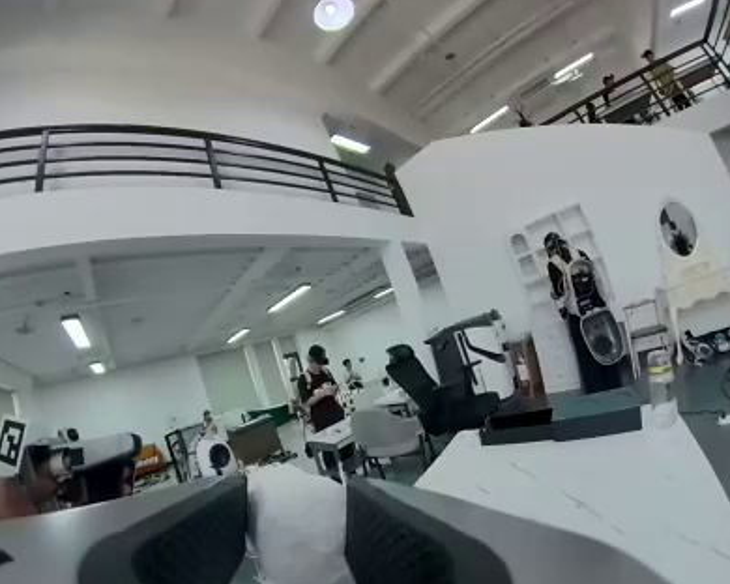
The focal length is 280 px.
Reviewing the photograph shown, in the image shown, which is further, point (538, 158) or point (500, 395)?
point (538, 158)

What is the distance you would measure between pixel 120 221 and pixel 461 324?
3.086 meters

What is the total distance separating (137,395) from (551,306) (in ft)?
24.072

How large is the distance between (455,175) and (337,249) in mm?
1963

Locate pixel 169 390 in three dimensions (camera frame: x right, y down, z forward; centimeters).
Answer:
(-424.2, 209.5, 496.7)

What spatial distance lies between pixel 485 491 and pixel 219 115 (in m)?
3.943

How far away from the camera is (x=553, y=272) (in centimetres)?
257.1

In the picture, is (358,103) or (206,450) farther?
(358,103)

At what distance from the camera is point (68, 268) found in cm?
158.2

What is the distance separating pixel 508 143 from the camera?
11.360 ft

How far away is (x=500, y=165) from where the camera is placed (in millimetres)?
3548

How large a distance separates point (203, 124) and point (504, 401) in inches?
167.09

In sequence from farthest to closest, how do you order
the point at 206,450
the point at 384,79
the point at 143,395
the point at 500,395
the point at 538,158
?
the point at 384,79 > the point at 143,395 > the point at 538,158 > the point at 500,395 > the point at 206,450

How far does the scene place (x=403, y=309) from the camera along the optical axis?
365.8 centimetres

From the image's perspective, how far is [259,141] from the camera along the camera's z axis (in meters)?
2.942

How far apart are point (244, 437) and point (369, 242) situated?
11.512 feet

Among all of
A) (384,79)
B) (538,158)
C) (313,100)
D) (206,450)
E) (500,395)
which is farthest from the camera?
(384,79)

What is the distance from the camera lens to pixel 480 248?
3.829 m

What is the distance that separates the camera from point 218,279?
3.297 metres

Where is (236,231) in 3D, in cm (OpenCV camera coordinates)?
(-101.7, -52.4, 214.7)

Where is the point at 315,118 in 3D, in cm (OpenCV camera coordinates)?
(-64.5, -266.5, 405.8)

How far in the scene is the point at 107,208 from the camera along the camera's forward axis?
1437mm

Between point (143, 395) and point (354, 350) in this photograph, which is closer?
point (143, 395)
